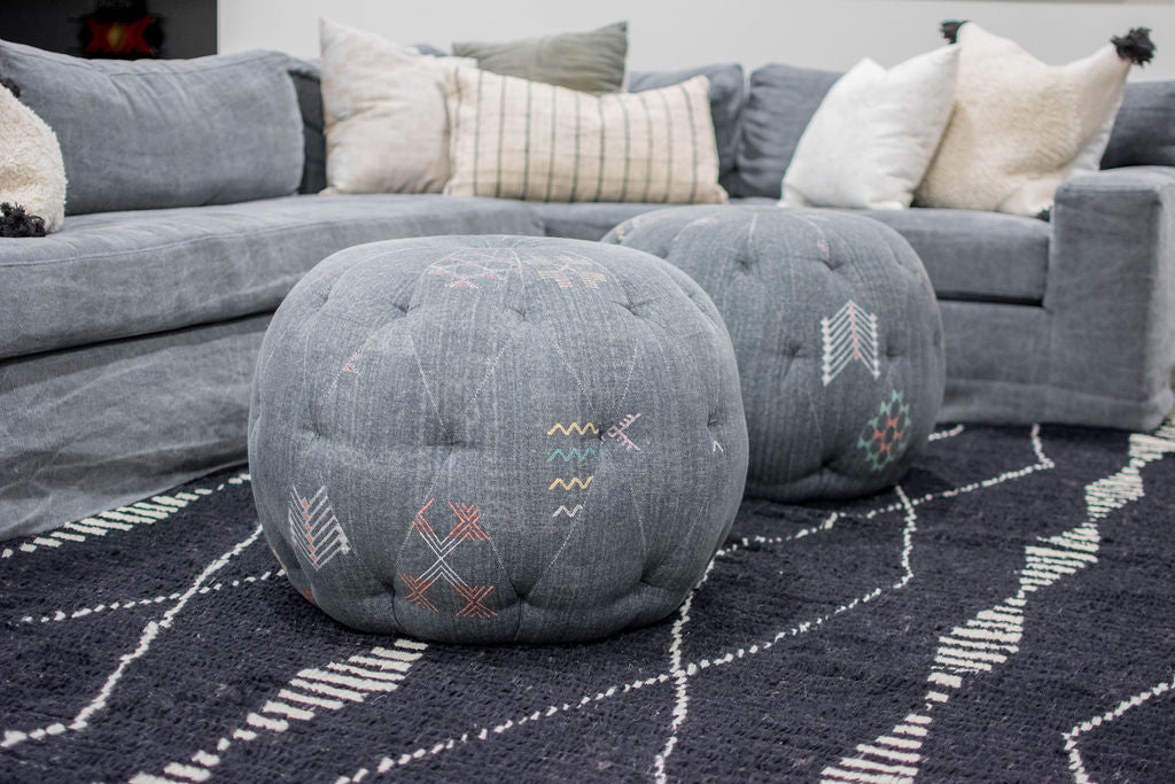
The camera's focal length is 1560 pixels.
Kindly provide the distance between the pillow with dark tassel @ (1026, 119) and the sage green pillow @ (558, 57).
[1] 0.97 m
[2] 0.47 m
1
Of the two, the round pouf @ (496, 437) and the sage green pillow @ (558, 57), which is closest to the camera?
[1] the round pouf
[2] the sage green pillow
1
depth of the pillow with dark tassel @ (1026, 119)
[1] 1.41 m
[2] 0.65 m
[3] 6.62 m
[4] 3.05 m
4
